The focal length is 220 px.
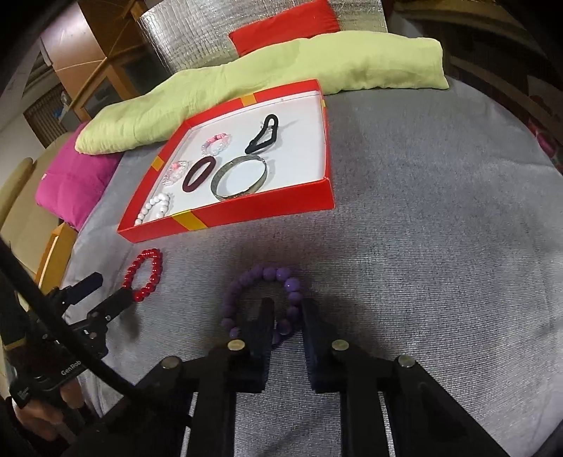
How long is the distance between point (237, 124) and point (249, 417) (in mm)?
359

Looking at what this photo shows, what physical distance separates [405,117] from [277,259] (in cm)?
24.7

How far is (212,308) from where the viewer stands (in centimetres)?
14.8

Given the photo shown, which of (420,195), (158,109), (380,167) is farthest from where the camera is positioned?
(158,109)

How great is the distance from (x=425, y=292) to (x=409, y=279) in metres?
0.014

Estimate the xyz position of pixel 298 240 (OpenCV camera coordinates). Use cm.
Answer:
(0.9, -0.5, 15.7)

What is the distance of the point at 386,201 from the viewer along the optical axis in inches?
6.00

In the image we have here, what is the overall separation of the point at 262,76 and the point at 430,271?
396mm

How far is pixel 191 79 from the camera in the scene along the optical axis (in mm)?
366

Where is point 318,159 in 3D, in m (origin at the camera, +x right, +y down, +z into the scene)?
(0.031, -0.083, 0.192)

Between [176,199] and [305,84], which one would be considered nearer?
[176,199]

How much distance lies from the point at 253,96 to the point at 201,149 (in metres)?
0.133

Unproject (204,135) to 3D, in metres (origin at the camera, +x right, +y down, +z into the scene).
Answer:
(-0.138, -0.192, 0.316)

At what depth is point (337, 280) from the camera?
0.132 metres

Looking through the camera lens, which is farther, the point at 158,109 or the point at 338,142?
the point at 158,109

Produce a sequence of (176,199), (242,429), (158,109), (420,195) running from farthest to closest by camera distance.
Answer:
(158,109) > (176,199) > (420,195) > (242,429)

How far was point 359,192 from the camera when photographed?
0.165 m

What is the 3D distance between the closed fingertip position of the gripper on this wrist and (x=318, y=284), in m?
0.024

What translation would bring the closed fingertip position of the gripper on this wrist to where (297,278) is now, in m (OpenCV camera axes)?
(0.007, -0.016, 0.012)

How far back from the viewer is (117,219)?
11.62 inches

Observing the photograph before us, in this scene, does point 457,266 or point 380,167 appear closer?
point 457,266

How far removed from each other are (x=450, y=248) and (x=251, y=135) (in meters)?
0.262

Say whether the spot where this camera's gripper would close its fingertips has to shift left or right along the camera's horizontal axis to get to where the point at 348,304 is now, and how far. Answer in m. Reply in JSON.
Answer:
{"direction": "right", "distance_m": 0.037}

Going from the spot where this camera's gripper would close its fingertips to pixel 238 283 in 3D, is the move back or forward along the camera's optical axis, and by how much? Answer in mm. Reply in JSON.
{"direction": "forward", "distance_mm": 19}

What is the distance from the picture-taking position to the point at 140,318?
166 millimetres

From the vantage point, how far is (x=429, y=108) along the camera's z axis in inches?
8.41

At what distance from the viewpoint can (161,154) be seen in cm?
29.5
